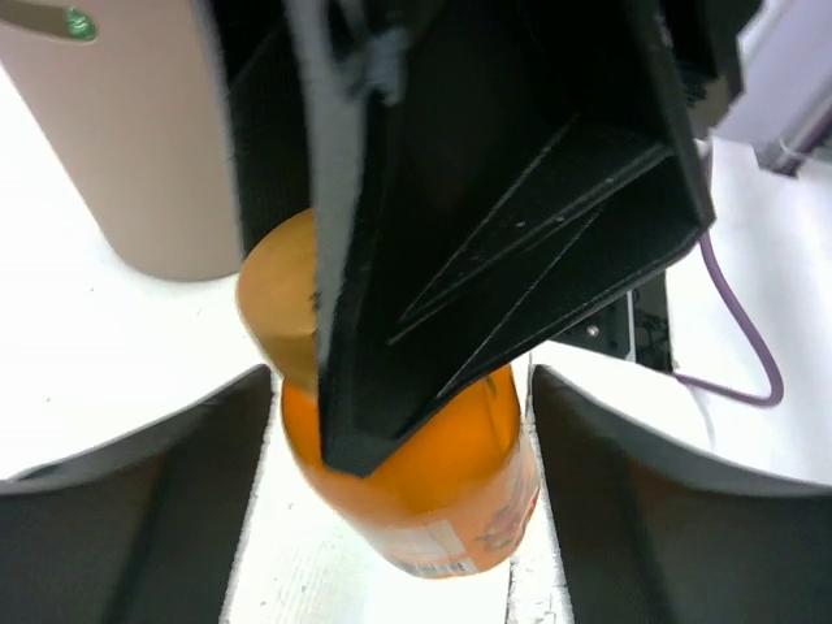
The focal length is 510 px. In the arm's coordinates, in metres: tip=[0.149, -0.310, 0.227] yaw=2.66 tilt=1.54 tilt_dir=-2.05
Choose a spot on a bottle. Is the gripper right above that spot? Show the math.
Bottle: pixel (443, 510)
Spot straight below the gripper: (370, 577)
Offset right in the image ≈ 0.011 m
Offset up in the image ≈ -0.037 m, after correcting for the viewing angle (in raw pixels, the point is above the landing spot)
Image right, in the arm's axes = (cos(yaw), sin(yaw)) = (cos(2.66), sin(2.66)) = (-0.886, 0.463)
Image up, in the arm's axes = (-sin(yaw), cos(yaw)) = (-0.463, -0.886)
Move = offset right × image right + offset up × image up = 0.011 × (-0.886, 0.463) + (-0.037) × (-0.463, -0.886) = (0.007, 0.038) m
Target = tip + move = (0.149, -0.310) + (0.007, 0.038) = (0.156, -0.272) m
Distance to move = √(0.007² + 0.038²) = 0.039 m
Lined up (within 0.02 m)? 0.039 ≥ 0.02, so no
